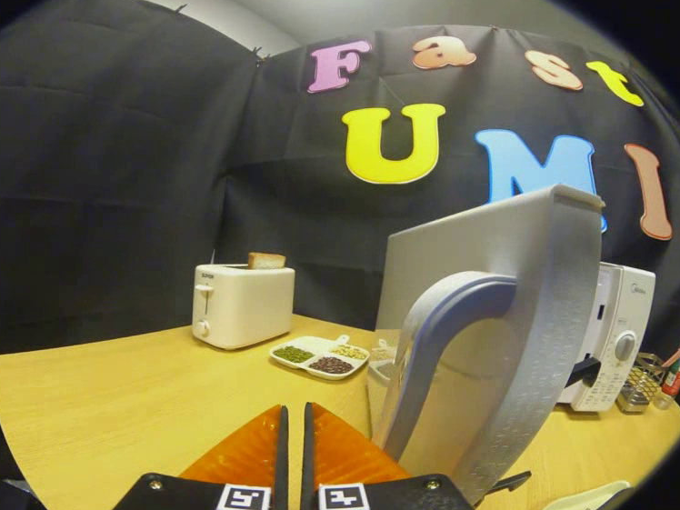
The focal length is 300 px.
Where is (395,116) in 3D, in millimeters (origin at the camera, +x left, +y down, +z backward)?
(-174, -465, -776)

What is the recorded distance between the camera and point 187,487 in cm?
4.8

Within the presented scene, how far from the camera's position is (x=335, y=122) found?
84.8cm

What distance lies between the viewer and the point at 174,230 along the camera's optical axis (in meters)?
0.791

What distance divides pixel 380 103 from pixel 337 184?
0.339 m

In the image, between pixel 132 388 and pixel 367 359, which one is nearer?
pixel 132 388

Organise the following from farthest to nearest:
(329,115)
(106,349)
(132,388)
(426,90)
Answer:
(329,115), (426,90), (106,349), (132,388)

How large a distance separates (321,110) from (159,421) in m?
1.002

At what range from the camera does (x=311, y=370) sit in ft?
1.324

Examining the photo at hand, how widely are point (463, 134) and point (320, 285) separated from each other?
2.044ft

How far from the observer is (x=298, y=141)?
88.2 cm

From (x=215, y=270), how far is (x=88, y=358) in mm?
279

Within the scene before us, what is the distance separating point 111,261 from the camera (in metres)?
0.623

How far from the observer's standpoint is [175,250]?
0.802 metres

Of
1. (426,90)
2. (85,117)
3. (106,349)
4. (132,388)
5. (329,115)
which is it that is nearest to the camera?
(132,388)

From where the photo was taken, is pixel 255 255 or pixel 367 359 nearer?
pixel 367 359

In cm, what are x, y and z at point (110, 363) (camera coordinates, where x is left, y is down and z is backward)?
(34.1, 17.7, -31.9)

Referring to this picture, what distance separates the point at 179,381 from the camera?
32.4cm

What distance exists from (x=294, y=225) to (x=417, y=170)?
0.393 metres

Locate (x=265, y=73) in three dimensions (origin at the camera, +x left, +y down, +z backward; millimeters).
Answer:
(265, -883, -991)

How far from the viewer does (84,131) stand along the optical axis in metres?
0.496

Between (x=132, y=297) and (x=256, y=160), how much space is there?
0.627 metres

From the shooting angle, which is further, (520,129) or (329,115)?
(329,115)
